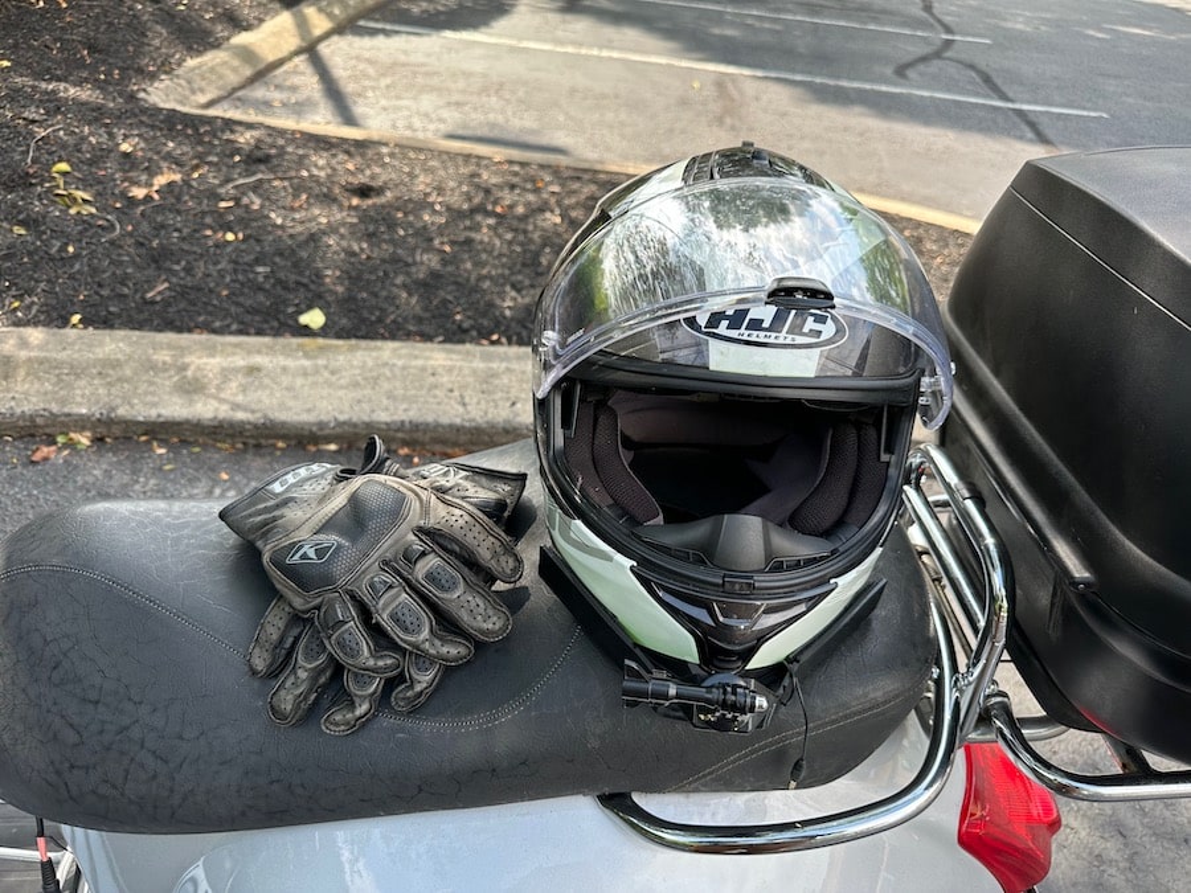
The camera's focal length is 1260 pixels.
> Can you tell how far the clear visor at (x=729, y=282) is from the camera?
It's about 75.1 cm away.
